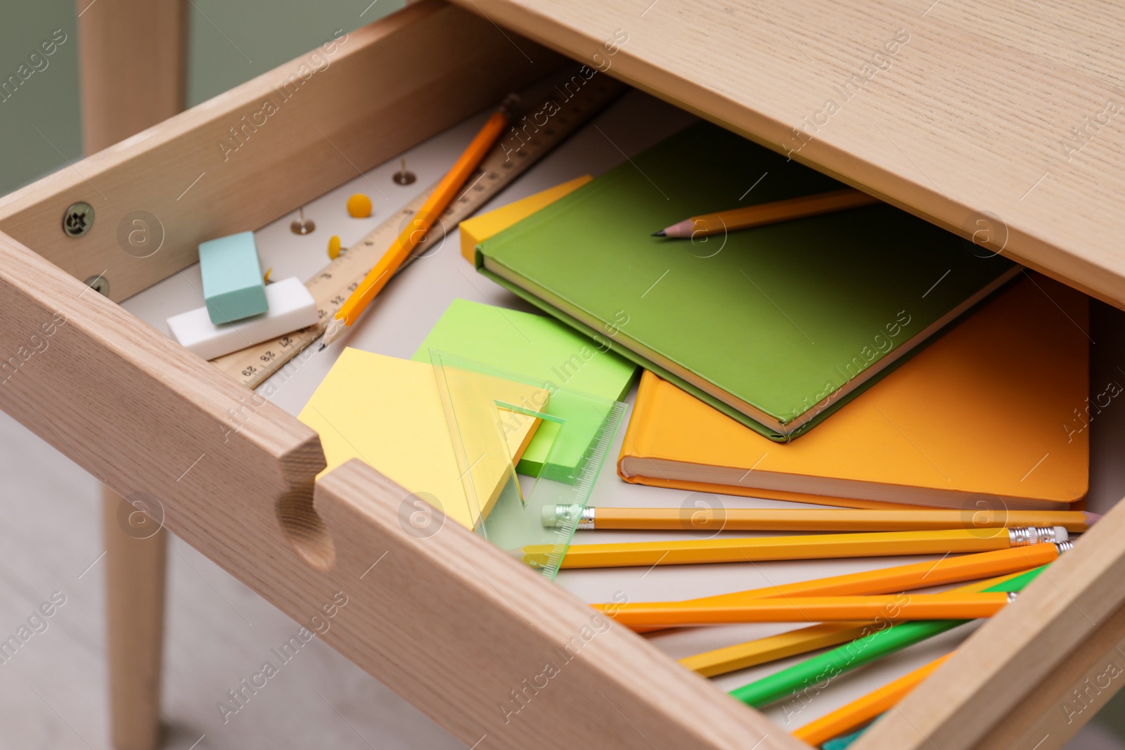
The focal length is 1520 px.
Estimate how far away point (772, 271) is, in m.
0.58
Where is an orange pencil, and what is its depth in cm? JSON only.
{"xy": [873, 578], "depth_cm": 46.6}
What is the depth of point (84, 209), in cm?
53.4
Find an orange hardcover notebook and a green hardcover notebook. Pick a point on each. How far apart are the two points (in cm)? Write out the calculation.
Orange hardcover notebook: pixel (908, 422), depth: about 52.9 cm
Green hardcover notebook: pixel (746, 280), depth: about 57.3 cm
Offset in the image plane: about 7.3 cm
Depth offset = 57.3 - 52.9 = 4.4 cm
Distance = sqrt(offset in the image plane^2 + depth offset^2) = sqrt(7.3^2 + 4.4^2) = 8.5 cm
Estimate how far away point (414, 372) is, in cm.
53.4
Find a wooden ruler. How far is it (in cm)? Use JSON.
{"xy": [478, 189], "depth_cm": 63.0}
